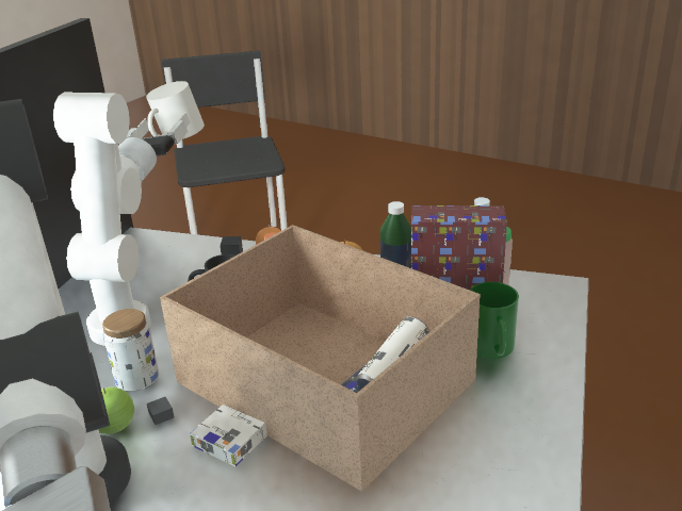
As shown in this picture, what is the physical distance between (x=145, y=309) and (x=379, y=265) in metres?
0.458

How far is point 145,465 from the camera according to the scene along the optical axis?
111.0 cm

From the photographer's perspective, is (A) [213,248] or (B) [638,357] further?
(B) [638,357]

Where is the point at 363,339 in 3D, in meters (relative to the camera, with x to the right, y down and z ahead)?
(0.042, 0.151, 1.345)

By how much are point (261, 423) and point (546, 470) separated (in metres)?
0.423

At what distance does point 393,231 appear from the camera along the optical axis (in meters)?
1.420

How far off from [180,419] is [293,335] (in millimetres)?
265

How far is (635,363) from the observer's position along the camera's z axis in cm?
262.4

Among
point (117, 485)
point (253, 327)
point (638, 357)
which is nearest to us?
point (117, 485)

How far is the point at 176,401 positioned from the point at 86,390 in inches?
23.43

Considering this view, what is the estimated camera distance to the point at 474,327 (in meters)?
1.171

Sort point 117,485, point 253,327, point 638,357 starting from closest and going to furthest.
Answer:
point 117,485, point 253,327, point 638,357

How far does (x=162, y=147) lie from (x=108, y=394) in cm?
51.3

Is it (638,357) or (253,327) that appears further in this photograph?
(638,357)

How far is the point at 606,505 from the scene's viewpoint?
6.853 ft

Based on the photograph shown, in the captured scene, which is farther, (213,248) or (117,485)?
(213,248)

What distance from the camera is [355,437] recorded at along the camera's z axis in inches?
39.22

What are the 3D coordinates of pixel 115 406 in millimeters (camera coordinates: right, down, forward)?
(-337, 226, 1141)

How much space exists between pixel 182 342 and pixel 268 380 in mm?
193

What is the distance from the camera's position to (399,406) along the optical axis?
3.450 ft

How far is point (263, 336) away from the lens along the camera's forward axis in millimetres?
1367

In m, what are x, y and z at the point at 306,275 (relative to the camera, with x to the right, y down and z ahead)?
(-0.064, 0.037, 1.408)

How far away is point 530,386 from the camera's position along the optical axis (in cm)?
121.1
